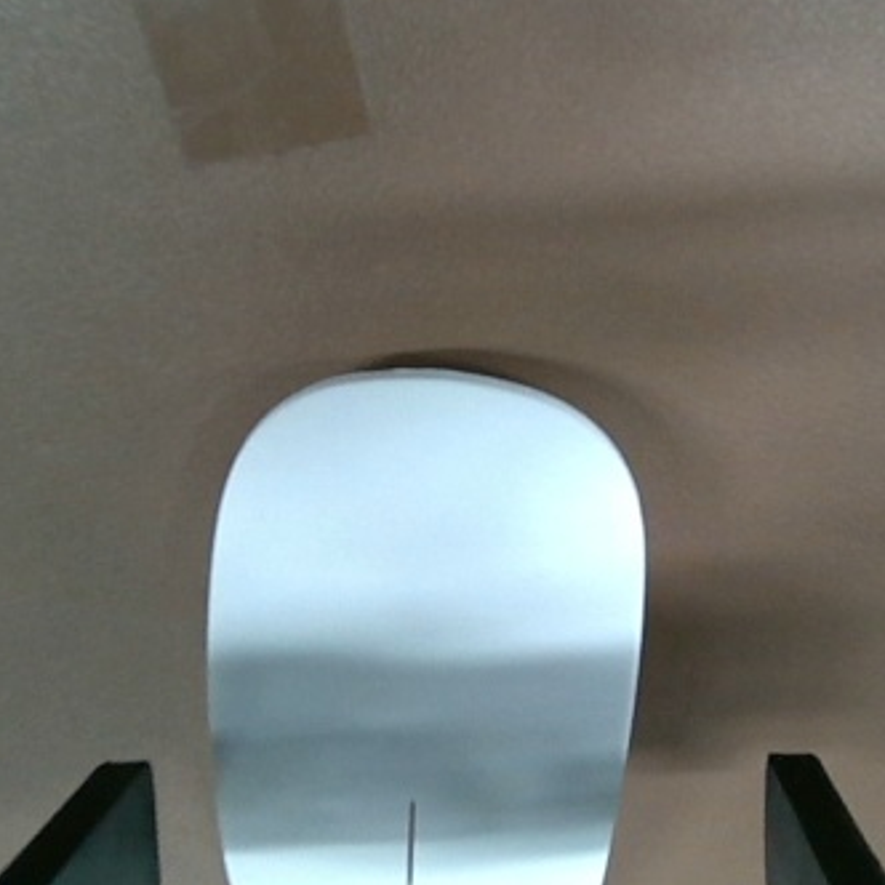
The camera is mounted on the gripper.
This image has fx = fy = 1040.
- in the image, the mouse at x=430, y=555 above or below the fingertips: above
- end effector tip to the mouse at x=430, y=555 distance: 0.045 metres
